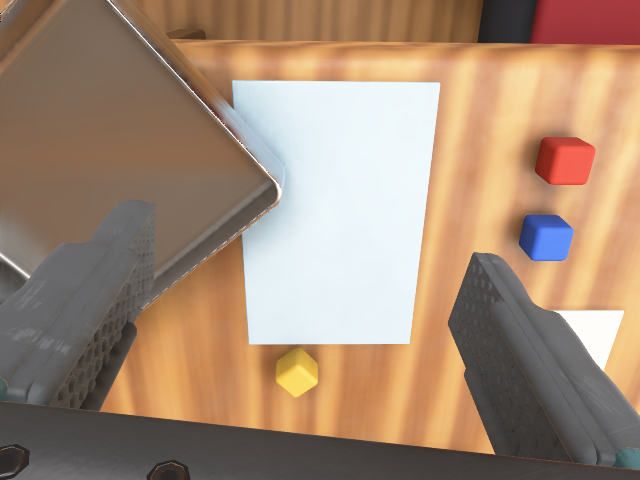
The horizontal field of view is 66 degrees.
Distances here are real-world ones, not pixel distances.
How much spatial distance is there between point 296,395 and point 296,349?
3.8cm

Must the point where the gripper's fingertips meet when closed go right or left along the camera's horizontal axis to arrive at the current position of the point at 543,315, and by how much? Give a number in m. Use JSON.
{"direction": "right", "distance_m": 0.058}

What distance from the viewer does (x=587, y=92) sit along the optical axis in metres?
0.338

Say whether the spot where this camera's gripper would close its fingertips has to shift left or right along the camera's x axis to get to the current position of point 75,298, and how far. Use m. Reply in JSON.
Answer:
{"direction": "left", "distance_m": 0.046}

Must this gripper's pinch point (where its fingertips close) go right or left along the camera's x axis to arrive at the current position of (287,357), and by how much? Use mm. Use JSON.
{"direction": "left", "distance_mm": 26}

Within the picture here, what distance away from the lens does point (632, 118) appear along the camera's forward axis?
0.347 meters

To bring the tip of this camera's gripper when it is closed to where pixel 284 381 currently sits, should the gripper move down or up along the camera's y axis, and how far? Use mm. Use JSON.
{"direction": "down", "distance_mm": 110}

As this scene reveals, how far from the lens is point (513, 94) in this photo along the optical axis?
0.338 metres

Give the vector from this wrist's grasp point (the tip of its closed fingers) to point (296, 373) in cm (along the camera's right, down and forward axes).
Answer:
(-1.7, 10.2, 25.6)

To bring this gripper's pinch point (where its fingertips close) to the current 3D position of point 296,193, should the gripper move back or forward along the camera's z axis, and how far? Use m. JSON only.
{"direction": "forward", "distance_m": 0.211}

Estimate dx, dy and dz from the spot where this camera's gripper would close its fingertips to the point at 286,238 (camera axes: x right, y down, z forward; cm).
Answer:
(-2.3, -1.0, 22.7)

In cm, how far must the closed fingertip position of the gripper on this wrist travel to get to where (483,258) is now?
5.2

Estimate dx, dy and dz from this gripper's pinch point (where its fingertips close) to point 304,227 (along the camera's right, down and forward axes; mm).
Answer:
(-9, -18, 223)

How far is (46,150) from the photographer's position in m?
0.344

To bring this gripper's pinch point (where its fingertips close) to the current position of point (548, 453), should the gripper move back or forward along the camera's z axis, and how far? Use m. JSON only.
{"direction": "back", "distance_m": 0.054}

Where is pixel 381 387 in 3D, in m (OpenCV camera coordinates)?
(0.057, 0.136, 0.455)

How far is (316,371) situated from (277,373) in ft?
0.110

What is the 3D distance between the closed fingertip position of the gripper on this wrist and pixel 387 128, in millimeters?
215

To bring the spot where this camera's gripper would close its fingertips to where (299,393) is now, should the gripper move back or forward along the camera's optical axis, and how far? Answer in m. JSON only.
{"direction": "forward", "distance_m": 0.266}

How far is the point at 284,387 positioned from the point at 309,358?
0.107ft
